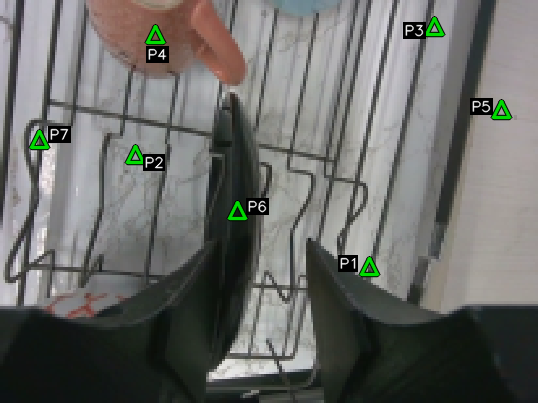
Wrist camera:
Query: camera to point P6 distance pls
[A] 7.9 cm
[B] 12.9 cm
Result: B
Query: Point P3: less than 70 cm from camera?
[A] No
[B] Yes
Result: B
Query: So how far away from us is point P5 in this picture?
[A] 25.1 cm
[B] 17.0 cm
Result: A
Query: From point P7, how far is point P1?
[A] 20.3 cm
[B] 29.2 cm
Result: B
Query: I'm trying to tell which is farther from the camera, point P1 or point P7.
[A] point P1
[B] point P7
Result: A
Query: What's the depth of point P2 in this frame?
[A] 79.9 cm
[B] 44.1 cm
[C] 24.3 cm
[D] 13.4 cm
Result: C
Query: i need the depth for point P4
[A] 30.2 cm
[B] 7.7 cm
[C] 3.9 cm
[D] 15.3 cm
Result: D
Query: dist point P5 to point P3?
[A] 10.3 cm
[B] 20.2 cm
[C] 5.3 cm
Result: A
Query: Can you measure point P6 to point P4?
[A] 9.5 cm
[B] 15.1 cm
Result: A
